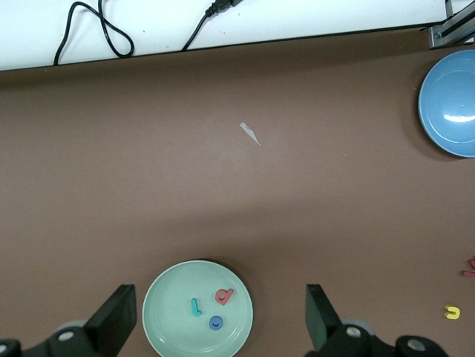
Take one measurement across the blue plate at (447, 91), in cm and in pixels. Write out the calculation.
Actual size ≈ 17.6 cm
Opposite edges: (446, 56), (446, 150)
Apparent size = 150 - 56 = 94 px
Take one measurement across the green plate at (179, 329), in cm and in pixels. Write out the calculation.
Actual size ≈ 19.5 cm
Opposite edges: (143, 308), (251, 308)
Apparent size = 251 - 143 = 108 px
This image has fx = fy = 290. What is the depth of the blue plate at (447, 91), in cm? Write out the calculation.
Depth = focal length · actual size / apparent size = 290 · 17.6 / 94 = 54.3 cm
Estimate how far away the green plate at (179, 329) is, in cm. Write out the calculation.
Depth = focal length · actual size / apparent size = 290 · 19.5 / 108 = 52.4 cm
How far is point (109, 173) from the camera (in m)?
0.532
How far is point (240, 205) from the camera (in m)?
0.540
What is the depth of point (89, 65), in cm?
52.9
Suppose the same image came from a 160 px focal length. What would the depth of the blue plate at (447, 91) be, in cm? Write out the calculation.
Depth = focal length · actual size / apparent size = 160 · 17.6 / 94 = 30.0 cm
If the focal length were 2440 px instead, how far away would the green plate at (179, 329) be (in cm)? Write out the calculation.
Depth = focal length · actual size / apparent size = 2440 · 19.5 / 108 = 440.6 cm
